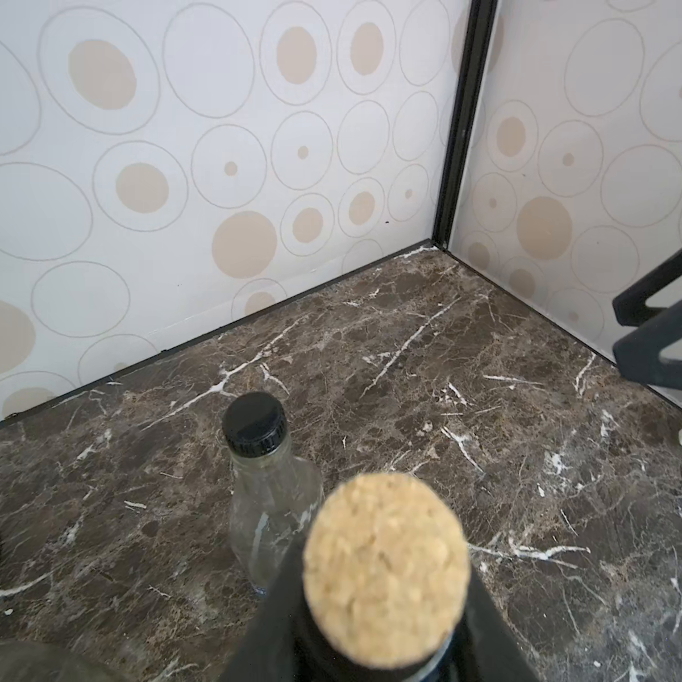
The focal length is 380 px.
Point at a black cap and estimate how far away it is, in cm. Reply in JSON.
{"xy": [256, 425], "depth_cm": 17.6}
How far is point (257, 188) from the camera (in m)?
0.56
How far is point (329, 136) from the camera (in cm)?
58.2
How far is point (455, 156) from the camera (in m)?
0.73
